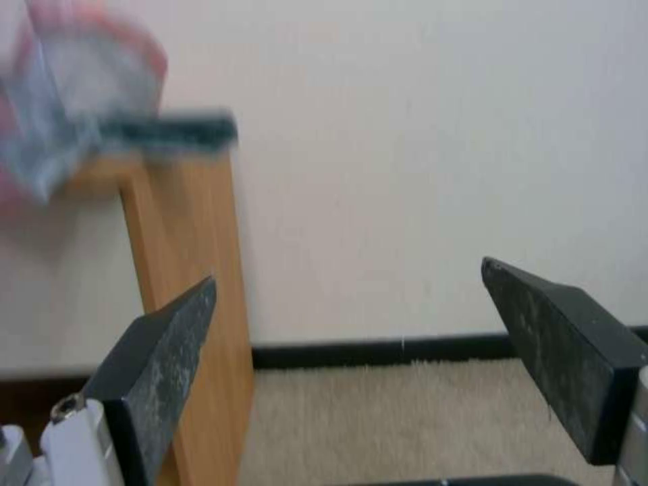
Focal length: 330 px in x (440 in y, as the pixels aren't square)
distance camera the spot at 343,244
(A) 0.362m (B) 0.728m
(B)
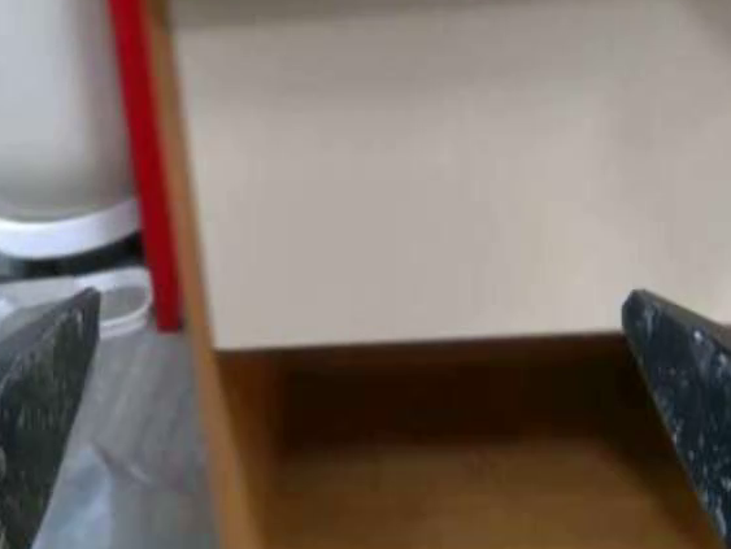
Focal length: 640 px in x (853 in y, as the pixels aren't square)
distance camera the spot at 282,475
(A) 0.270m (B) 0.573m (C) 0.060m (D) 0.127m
(B)
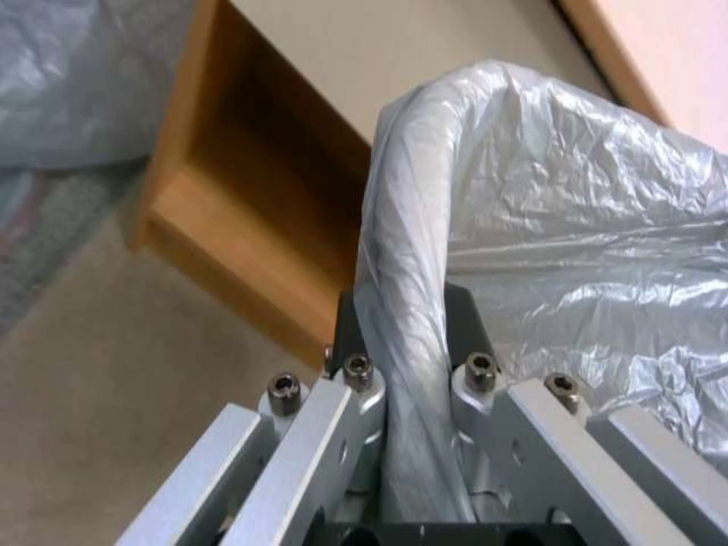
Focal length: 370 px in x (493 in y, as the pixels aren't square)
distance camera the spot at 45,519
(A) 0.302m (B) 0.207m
(A)
